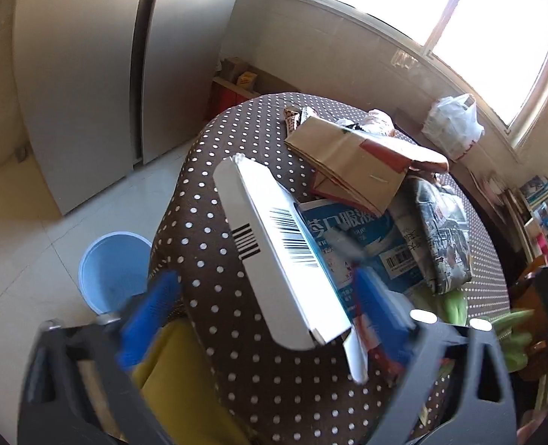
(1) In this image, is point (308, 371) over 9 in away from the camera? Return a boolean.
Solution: False
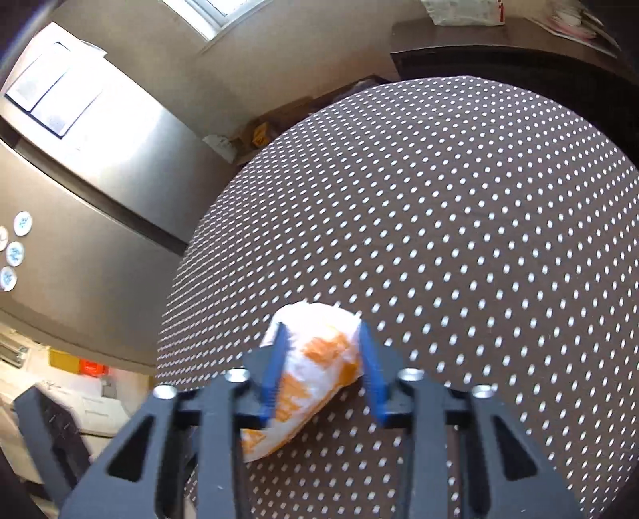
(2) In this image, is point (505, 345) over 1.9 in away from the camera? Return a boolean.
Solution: True
